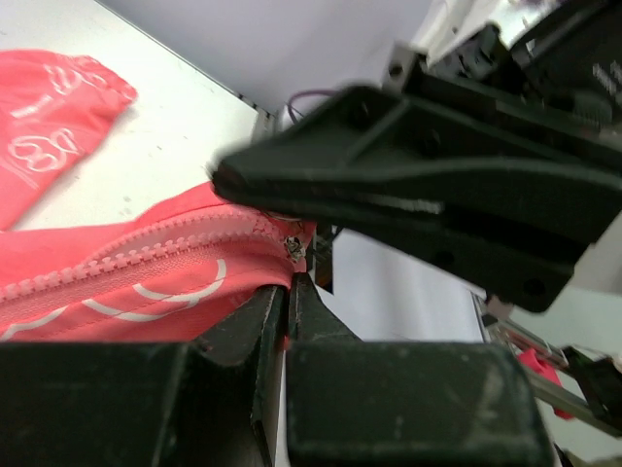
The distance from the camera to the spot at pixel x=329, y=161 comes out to 0.112 m.
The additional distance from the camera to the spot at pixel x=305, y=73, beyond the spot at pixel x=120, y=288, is 0.577 m.
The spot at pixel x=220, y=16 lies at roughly 0.632 m from the camera.
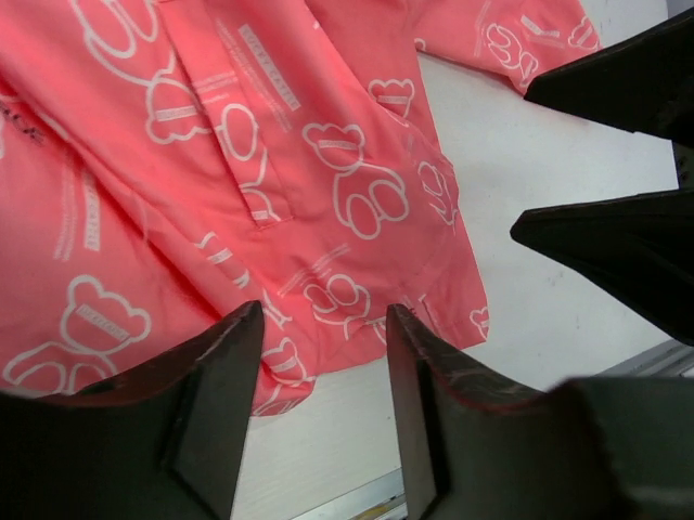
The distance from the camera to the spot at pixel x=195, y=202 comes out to 0.192 m.
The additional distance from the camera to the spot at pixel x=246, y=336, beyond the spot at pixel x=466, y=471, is 0.065 m.
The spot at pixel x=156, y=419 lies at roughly 0.065 m from the camera.
